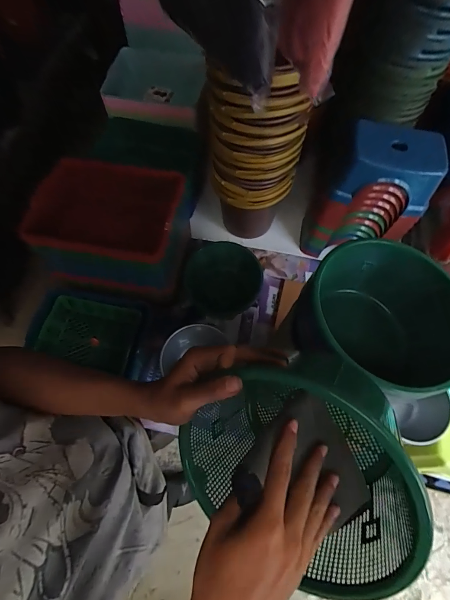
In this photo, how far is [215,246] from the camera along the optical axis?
1073 millimetres

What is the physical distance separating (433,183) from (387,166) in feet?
0.425

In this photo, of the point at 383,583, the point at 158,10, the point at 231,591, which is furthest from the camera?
the point at 158,10

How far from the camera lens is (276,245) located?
1226 millimetres

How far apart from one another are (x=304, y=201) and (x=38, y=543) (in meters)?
1.333

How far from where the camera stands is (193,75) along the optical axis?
1.114 m

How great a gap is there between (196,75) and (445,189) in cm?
91.5

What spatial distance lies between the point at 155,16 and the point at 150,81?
0.220 m

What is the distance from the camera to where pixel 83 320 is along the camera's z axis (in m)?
1.033

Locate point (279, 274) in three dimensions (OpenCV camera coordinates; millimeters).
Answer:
(201, -94, 1226)

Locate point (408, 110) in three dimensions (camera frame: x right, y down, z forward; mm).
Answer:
(518, -534, 935)

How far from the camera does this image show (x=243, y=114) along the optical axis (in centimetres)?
75.6

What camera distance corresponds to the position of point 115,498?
0.428 m

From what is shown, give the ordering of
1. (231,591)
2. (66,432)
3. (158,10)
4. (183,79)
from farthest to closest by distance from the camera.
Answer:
(183,79), (158,10), (66,432), (231,591)

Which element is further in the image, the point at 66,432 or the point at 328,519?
the point at 66,432

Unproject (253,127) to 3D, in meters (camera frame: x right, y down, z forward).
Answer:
(0.067, -0.408, 0.783)

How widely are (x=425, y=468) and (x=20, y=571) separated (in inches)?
38.10

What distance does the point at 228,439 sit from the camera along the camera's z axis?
449mm

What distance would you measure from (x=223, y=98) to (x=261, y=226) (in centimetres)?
72.9

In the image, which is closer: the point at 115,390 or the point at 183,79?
the point at 115,390

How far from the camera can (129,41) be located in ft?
3.431

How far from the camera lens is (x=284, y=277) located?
121.5cm

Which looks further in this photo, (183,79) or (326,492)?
(183,79)
